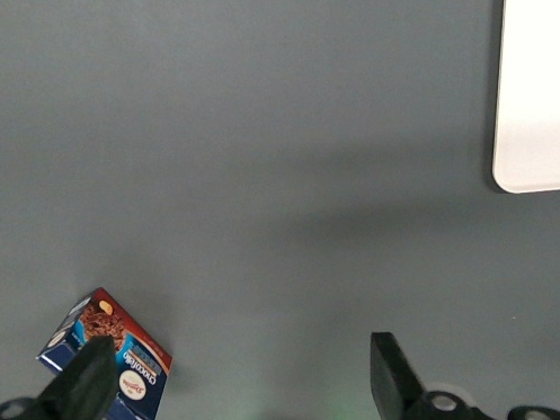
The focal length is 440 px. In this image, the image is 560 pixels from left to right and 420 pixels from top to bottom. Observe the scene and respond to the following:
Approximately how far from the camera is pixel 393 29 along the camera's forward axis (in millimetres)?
470

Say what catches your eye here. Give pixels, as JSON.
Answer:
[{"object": "box", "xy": [127, 367]}]

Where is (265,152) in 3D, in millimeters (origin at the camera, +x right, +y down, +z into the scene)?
(-18, -69, 521)

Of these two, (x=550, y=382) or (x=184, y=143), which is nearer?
(x=184, y=143)

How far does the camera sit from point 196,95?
49.2 centimetres

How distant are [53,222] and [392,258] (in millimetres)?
441

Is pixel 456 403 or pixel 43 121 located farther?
pixel 43 121

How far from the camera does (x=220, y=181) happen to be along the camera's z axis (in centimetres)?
53.4

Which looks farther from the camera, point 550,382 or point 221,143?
point 550,382

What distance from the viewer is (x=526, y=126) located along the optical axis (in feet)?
1.710

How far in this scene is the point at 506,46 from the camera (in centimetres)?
48.0

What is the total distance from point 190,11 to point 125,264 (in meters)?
0.326

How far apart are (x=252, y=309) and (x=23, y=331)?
32.3 cm

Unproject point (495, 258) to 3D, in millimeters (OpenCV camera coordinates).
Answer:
(287, 64, 591)

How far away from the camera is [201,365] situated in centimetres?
64.2

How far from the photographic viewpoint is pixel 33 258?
22.31 inches

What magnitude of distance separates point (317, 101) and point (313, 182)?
3.90 inches

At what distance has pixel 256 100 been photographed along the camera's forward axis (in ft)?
1.626
